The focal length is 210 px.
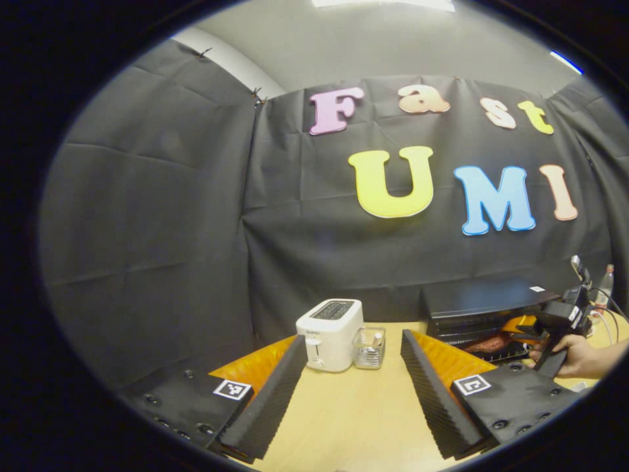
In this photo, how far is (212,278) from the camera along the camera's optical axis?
27.69 inches

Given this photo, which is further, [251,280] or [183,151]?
[251,280]

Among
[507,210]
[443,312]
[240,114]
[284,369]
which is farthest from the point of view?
[240,114]

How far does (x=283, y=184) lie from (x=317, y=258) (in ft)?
1.342

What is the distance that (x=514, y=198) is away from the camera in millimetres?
556

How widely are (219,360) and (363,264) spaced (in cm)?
73.6

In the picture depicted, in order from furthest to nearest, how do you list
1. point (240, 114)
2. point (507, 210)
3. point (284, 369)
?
point (240, 114), point (507, 210), point (284, 369)

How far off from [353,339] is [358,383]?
143mm

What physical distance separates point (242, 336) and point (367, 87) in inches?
61.63

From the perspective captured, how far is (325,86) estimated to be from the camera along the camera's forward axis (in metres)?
0.991

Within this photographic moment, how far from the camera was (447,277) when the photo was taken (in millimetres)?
664

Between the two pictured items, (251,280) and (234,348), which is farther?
(251,280)

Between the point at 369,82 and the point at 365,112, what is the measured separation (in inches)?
13.54

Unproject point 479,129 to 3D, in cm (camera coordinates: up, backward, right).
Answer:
(58.9, -62.5, 74.3)

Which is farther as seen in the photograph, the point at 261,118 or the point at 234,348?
the point at 261,118

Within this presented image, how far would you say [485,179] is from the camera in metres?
0.613

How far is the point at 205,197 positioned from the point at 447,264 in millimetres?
982

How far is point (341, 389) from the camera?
38.5 cm

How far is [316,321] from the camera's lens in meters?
0.482

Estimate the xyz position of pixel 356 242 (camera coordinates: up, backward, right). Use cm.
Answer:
(-2.7, -79.7, 16.3)

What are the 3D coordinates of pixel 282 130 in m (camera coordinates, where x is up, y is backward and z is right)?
(0.639, -0.986, -0.191)

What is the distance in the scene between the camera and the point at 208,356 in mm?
594

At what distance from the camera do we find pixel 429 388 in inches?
2.43
